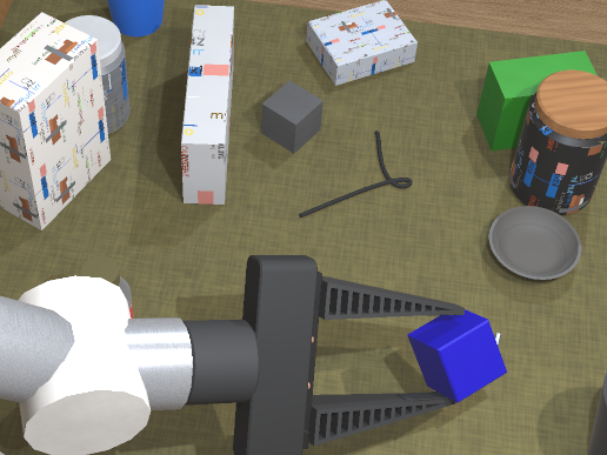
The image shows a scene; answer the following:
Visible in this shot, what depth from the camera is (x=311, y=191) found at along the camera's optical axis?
1151 mm

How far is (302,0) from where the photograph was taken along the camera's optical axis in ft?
7.630

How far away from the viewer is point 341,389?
101.9 centimetres

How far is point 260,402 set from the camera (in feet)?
2.768

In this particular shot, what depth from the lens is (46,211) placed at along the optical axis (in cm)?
109.4

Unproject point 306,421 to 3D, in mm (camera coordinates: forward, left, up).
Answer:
(867, -2, -139)

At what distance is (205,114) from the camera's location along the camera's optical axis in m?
1.087

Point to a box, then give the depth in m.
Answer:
[39,119], 1.010 m

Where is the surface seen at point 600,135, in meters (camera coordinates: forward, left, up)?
(1.063, -0.260, 0.081)

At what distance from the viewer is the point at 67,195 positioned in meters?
1.116

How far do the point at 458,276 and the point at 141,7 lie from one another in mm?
431

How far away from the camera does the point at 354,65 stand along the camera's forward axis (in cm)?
122.6

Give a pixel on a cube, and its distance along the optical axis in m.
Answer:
(291,116), 1.151 m
